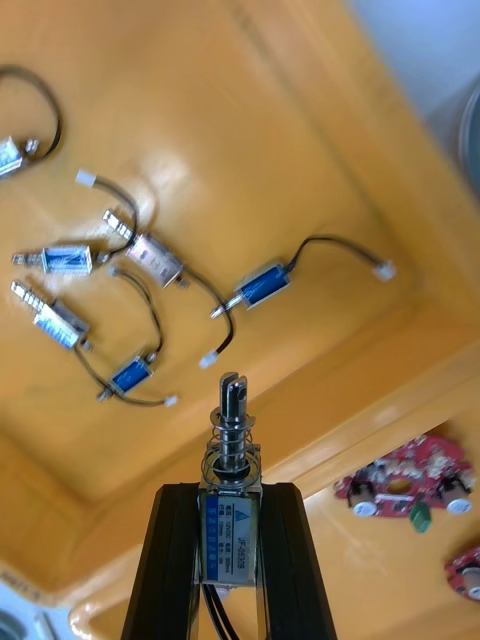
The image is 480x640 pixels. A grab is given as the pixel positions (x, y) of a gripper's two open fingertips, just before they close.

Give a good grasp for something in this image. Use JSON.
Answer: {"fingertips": [[230, 268], [265, 315]]}

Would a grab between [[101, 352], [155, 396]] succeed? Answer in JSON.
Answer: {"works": true}

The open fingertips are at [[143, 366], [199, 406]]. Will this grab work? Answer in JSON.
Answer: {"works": false, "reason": "finger_hits_object"}

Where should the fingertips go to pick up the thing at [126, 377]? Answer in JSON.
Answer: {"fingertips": [[109, 354], [150, 391]]}

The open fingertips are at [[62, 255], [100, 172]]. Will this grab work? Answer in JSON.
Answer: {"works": false, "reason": "finger_hits_object"}

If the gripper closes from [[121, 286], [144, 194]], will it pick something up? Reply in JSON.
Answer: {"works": true}

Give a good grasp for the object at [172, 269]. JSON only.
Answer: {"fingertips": [[111, 286], [157, 210]]}

